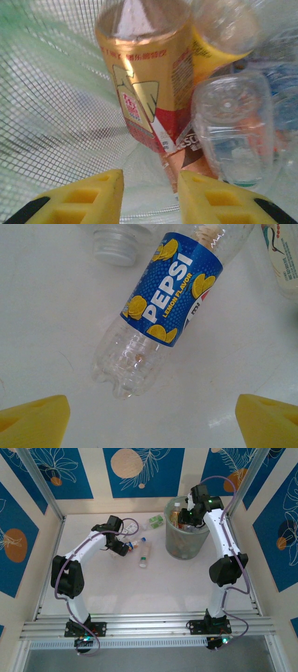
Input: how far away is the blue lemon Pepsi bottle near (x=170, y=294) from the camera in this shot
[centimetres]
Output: about 13.5 cm
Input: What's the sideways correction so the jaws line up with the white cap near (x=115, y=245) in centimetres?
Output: left: 3.1 cm
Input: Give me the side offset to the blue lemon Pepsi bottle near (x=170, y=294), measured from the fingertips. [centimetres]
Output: right: 1.3 cm
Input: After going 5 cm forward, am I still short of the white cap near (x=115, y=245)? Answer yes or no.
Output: yes
